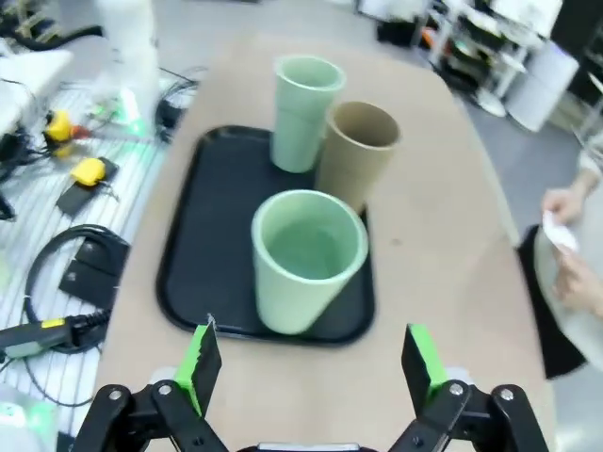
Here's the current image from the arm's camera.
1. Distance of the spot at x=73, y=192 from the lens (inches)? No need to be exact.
23 in.
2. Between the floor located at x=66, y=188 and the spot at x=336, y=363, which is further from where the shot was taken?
The floor located at x=66, y=188.
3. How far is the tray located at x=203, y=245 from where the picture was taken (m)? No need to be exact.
0.42 m.
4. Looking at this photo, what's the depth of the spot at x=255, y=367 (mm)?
351 mm.
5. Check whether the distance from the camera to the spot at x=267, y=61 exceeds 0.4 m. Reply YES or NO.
YES.
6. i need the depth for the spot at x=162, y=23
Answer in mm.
2491 mm.
